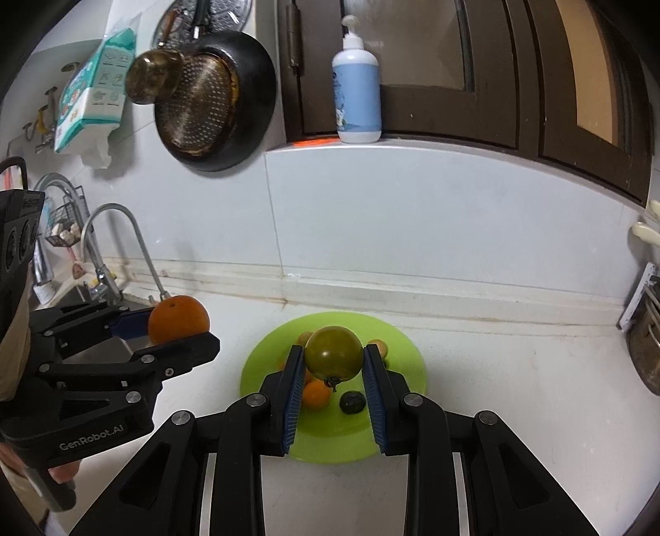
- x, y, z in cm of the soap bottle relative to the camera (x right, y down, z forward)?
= 2.9, -23.8, 23.7
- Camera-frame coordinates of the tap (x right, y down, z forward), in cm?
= -32.0, -7.2, 33.0
